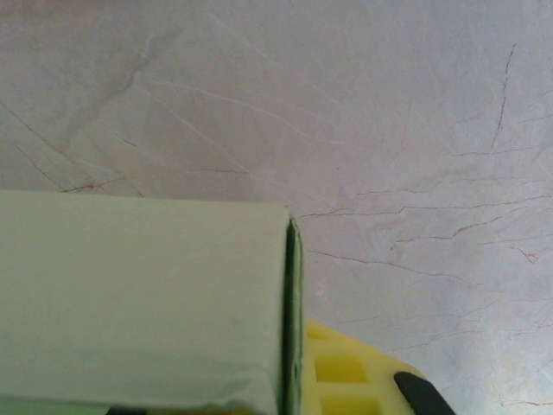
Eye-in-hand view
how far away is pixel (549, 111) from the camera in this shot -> roughly 16.4 centimeters
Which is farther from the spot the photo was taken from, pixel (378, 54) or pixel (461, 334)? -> pixel (461, 334)
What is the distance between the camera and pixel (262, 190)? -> roughly 14.7 centimeters
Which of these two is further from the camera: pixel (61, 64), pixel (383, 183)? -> pixel (383, 183)
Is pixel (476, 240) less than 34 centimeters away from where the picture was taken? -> yes
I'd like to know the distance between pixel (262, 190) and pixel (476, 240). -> roughly 11.8 centimeters
